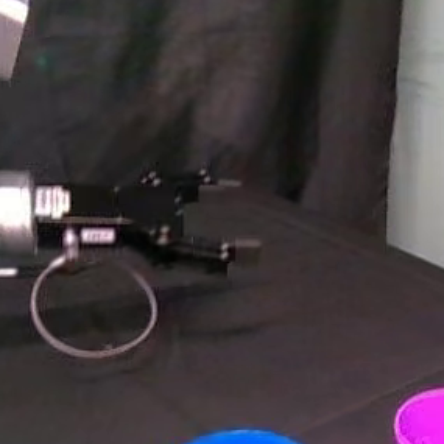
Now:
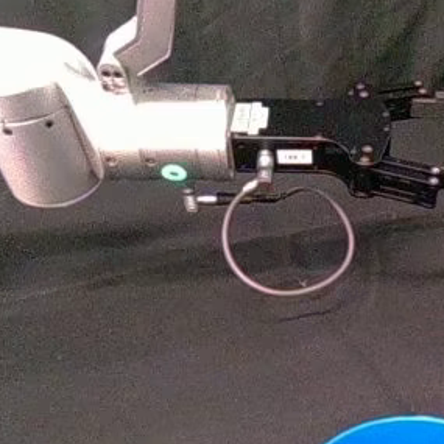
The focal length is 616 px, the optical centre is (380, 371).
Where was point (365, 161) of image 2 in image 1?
[163, 239]
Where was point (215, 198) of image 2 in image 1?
[15, 272]
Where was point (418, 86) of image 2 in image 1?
[203, 175]
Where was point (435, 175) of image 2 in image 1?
[225, 250]
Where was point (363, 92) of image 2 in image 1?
[156, 180]
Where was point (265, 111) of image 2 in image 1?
[66, 195]
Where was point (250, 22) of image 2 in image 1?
[24, 100]
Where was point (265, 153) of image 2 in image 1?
[70, 233]
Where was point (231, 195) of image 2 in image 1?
[33, 269]
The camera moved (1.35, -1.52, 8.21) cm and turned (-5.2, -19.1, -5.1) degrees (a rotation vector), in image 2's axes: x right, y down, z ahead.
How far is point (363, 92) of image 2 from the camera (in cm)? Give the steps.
Same point in image 1: (156, 180)
Lens distortion: small
Corrected for the turn = (156, 180) rotated by (5.2, 19.1, 5.1) degrees = (386, 120)
Parallax in y = 120 − 92 = 28 px
Pixels from centre = 120 − 371 = -251 px
Depth = (focal length × move down − pixels from centre × move ahead) ÷ parallax = (616 × (-1.52) − (-251) × 8.21) ÷ 28 = (-936.32 − (-2060.71)) ÷ 28 = 1124.39 ÷ 28 = 40.2 cm
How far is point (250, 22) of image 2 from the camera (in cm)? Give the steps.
Same point in image 1: (24, 100)
Lens distortion: too large to triangulate
Depth ≈ 71.0 cm
